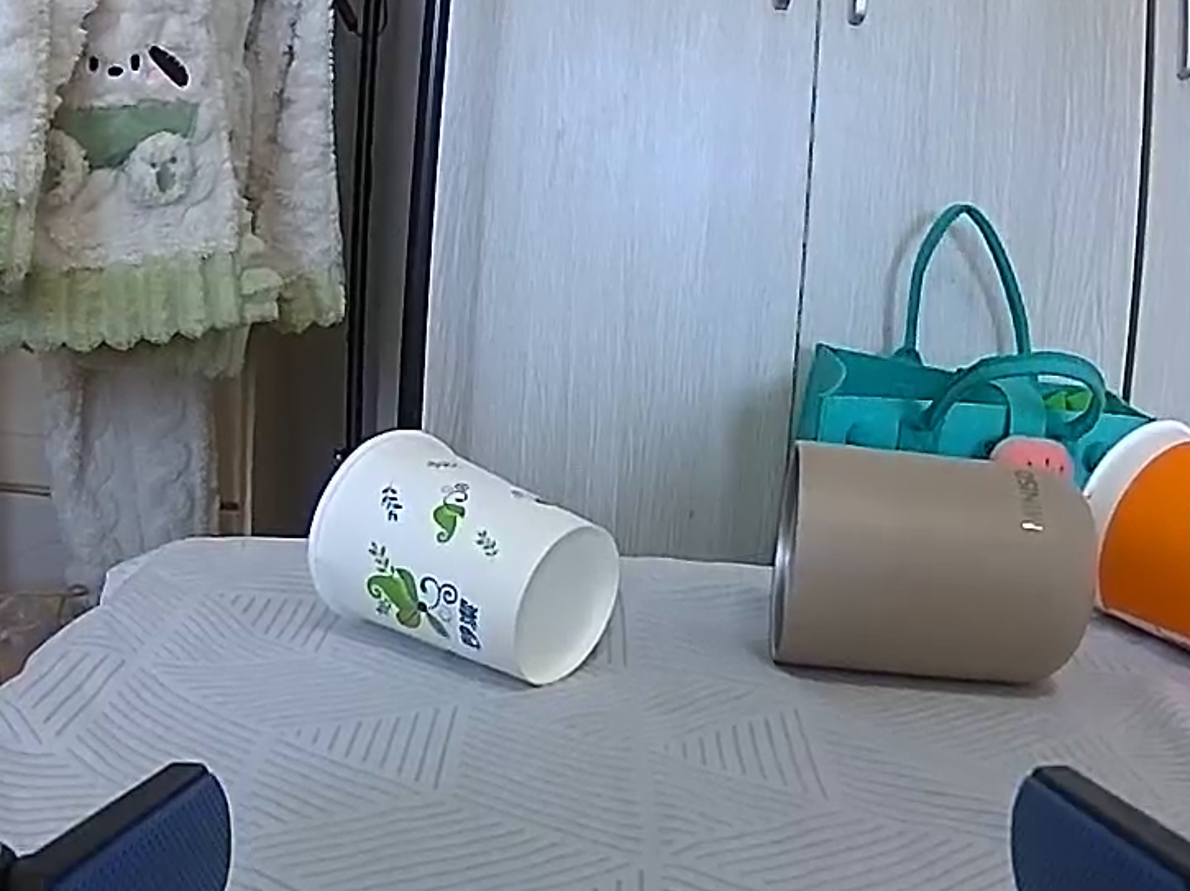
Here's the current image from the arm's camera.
Input: Where would you grab the tan cup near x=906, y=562, its left or right side, to pull it out toward the nearest side edge of the image?
Output: Right
Input: Compared with the spot now at the image centre, does the tan cup slip out of the picture later or earlier when the camera turns left?
Output: Earlier
